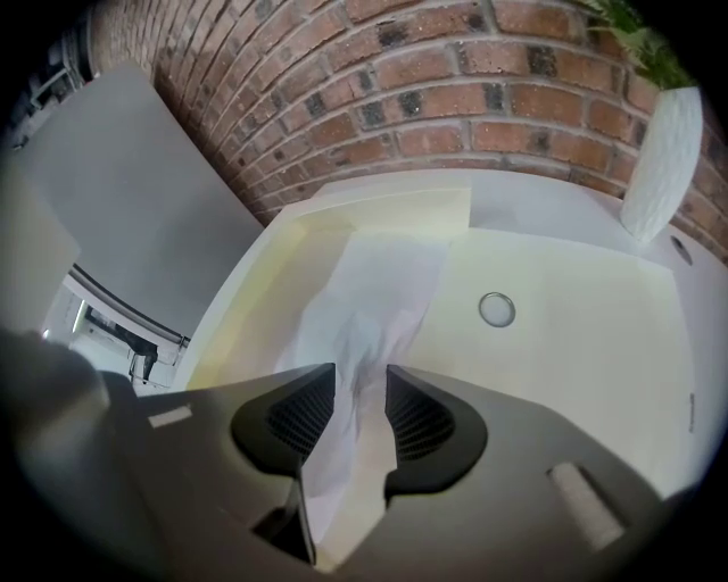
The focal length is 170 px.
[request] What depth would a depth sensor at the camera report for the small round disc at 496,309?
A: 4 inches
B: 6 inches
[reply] A
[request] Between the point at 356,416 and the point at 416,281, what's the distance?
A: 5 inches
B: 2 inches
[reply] A
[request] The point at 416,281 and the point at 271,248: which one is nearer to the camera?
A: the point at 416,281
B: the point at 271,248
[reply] A
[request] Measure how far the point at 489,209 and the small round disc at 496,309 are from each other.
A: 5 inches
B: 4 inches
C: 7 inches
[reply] A
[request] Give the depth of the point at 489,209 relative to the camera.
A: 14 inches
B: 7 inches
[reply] B
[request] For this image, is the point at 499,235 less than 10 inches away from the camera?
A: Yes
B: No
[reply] A
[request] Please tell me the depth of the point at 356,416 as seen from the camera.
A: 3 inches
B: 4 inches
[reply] B
